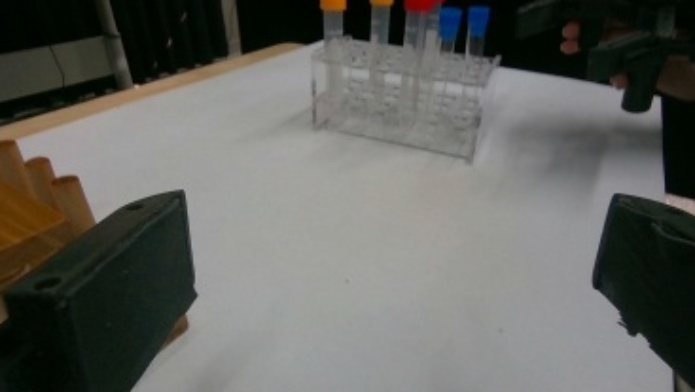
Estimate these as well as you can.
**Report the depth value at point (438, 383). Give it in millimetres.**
182 millimetres.

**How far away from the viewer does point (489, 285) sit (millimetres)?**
233 millimetres.

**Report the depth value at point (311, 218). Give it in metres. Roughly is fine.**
0.28 metres.

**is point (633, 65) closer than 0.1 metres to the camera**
No.

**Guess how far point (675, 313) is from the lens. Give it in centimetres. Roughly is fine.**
7 centimetres.

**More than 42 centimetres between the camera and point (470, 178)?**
No.

